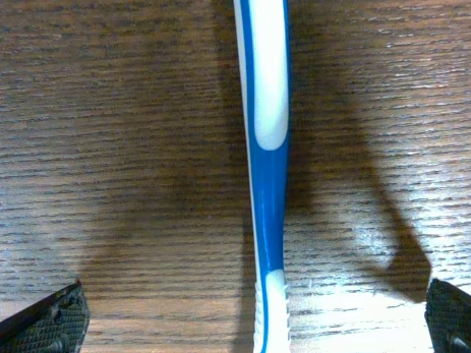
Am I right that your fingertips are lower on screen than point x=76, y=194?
Yes

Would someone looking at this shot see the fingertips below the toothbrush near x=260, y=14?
Yes

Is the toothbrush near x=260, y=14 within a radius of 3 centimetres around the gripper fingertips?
No

